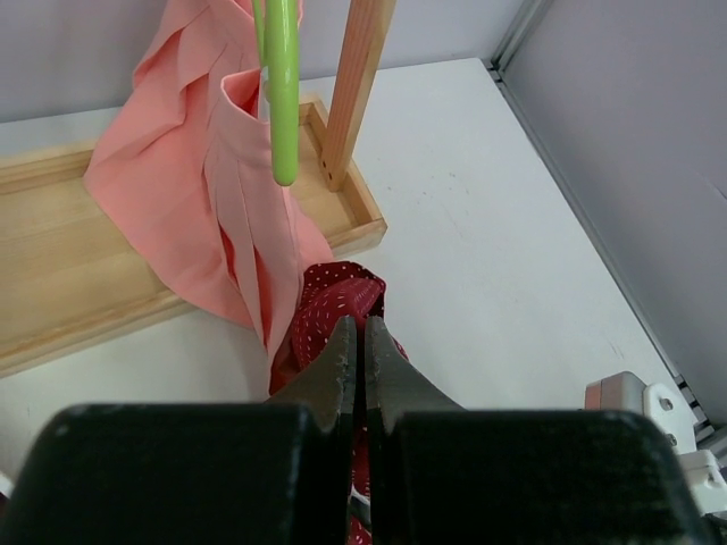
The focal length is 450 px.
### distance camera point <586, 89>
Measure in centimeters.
approximately 71.5 centimeters

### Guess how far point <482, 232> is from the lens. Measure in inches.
approximately 26.4 inches

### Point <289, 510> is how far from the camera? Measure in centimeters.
approximately 3.5 centimeters

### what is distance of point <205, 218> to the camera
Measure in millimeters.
approximately 549 millimeters

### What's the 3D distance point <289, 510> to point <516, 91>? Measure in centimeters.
approximately 94.2 centimeters

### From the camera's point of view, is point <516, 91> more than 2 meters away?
no

